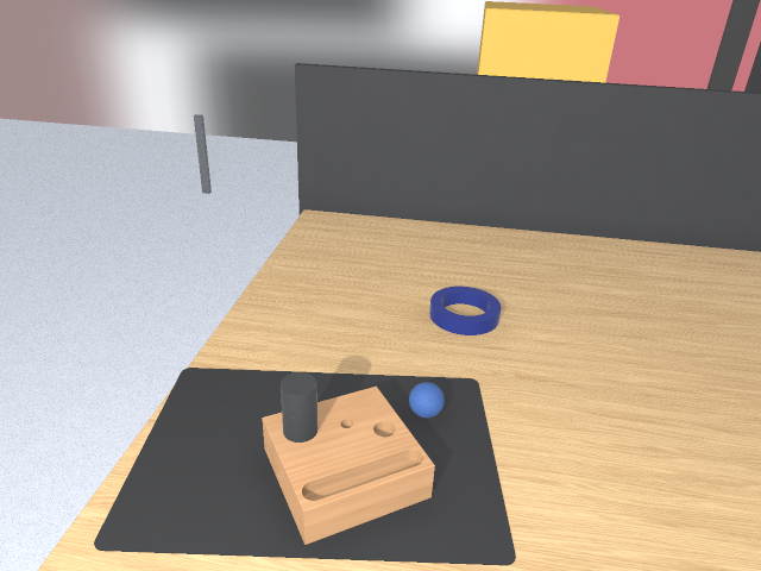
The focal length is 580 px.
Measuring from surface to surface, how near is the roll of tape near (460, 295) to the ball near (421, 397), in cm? 17
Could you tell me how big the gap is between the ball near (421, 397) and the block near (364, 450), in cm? 4
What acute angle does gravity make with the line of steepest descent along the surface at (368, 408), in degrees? 90
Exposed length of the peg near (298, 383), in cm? 6
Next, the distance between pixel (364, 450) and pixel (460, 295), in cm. 41
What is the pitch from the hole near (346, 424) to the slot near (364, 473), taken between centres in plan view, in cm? 7
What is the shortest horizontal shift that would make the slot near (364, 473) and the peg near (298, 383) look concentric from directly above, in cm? 9
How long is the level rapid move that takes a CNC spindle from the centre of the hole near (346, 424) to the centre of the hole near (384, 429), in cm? 4
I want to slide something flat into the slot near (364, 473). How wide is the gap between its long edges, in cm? 2
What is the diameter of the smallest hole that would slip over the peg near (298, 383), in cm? 4
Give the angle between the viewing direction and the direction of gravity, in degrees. 61
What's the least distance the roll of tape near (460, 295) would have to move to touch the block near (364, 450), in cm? 22
